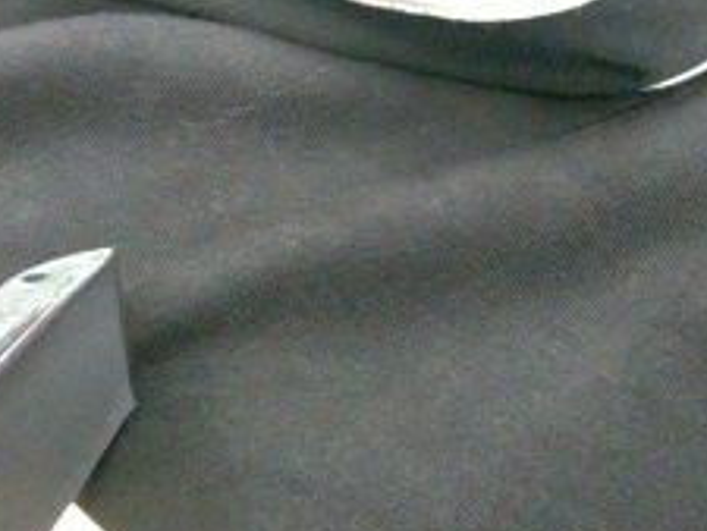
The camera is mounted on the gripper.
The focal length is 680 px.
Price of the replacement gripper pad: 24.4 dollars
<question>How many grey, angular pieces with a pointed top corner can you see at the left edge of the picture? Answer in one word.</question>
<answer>One</answer>
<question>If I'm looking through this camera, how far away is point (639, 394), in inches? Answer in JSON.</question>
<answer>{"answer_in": 3.6}</answer>
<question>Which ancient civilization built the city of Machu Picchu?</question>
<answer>Machu Picchu was built by the Inca civilization.</answer>
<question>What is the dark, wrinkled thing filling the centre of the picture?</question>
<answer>A piece of dark fabric</answer>
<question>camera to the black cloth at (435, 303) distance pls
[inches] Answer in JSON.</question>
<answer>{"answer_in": 3.9}</answer>
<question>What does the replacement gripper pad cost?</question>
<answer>The replacement gripper pad costs 24.4 dollars.</answer>
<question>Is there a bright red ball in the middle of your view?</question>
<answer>No, there isn't.</answer>
